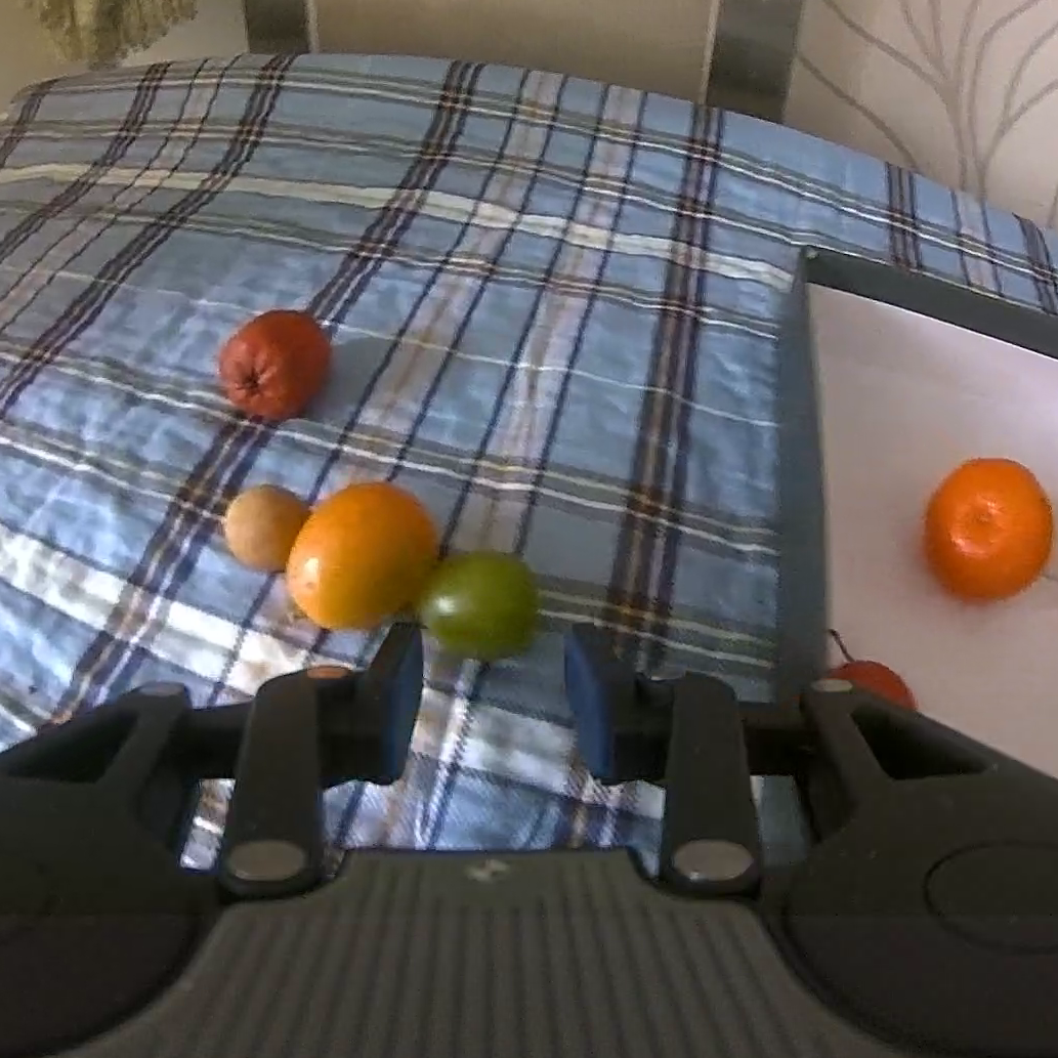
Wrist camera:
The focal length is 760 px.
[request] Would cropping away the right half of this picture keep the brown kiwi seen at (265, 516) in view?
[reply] Yes
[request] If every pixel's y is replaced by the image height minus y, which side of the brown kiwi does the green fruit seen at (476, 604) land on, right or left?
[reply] Right
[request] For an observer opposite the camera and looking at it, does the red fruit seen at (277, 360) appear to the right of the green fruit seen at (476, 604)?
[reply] Yes
